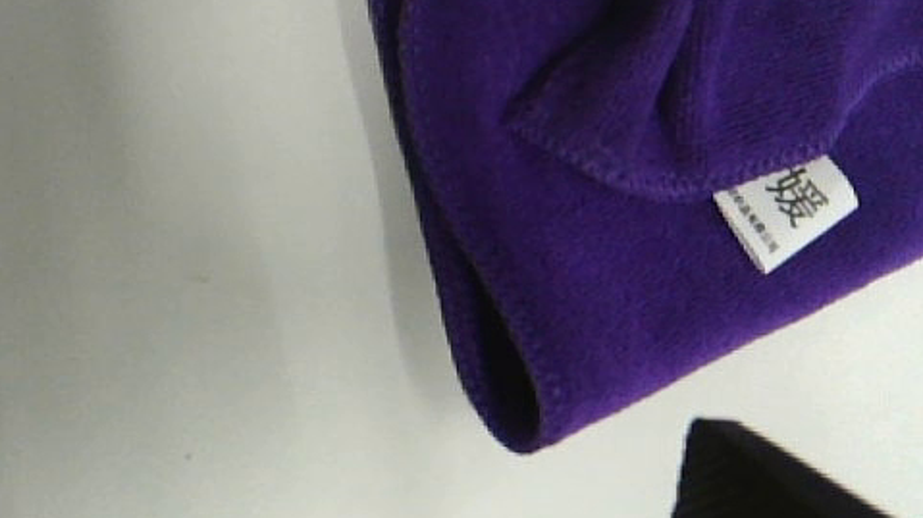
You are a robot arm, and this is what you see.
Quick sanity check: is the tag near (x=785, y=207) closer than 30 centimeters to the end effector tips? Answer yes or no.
yes

